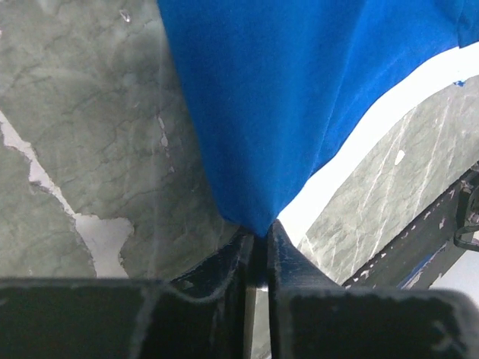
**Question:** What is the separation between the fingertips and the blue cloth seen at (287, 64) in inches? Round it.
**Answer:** 3 in

